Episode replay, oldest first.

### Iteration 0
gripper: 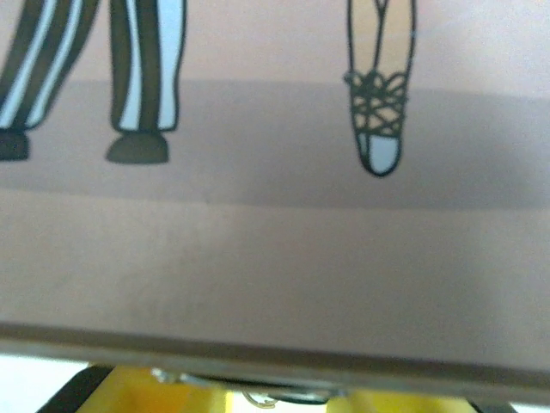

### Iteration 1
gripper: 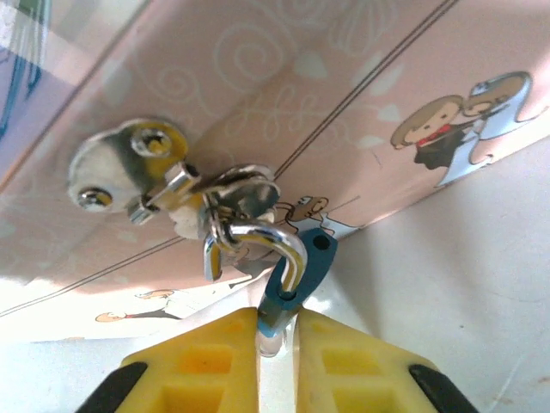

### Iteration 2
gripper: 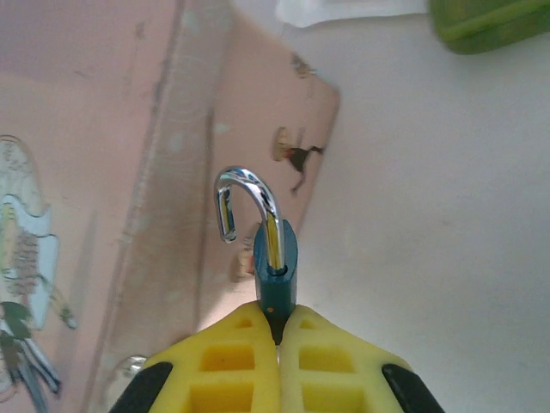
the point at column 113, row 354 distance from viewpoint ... 9 centimetres.
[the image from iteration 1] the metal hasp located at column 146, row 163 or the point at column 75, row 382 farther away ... The point at column 75, row 382.
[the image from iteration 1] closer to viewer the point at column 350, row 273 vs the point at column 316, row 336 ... The point at column 316, row 336.
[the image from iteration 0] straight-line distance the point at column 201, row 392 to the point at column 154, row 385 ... 1 centimetre.
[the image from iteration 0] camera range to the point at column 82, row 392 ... 6 centimetres.
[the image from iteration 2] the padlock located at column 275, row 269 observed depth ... 8 centimetres.
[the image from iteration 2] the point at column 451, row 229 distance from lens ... 12 centimetres.
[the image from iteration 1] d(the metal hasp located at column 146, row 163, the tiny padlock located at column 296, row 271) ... 4 centimetres.
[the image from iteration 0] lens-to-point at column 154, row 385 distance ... 6 centimetres.
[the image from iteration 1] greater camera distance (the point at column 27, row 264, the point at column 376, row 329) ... The point at column 376, row 329.
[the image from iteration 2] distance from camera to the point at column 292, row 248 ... 9 centimetres.
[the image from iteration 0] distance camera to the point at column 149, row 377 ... 6 centimetres.
